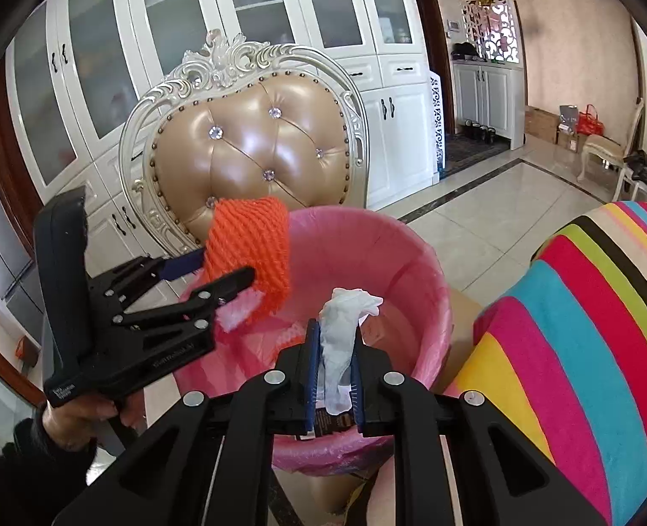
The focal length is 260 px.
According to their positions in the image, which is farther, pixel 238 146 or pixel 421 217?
pixel 421 217

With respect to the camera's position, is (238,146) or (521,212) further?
(521,212)

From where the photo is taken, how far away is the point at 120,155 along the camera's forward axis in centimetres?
33.0

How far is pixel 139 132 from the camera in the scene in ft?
1.142

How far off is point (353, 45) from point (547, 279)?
1.423 meters

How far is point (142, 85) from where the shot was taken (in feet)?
2.335

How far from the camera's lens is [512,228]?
1.299 m

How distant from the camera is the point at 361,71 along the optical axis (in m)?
1.114

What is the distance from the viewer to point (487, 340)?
0.170 m

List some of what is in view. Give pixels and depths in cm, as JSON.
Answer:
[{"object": "white tissue", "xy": [341, 340], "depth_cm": 9.8}]

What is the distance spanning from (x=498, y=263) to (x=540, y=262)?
1.162 metres

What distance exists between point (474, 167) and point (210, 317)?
8.107 feet

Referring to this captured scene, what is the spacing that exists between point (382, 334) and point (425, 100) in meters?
1.716

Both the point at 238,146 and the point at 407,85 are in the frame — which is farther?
the point at 407,85

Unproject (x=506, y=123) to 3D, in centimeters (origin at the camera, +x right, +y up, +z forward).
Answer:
(197.3, 152.8, 200.0)

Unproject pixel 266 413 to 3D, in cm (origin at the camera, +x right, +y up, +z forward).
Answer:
(-1.6, -4.1, 6.1)

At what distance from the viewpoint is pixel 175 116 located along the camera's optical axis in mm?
382

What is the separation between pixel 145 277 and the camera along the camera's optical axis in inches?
6.88
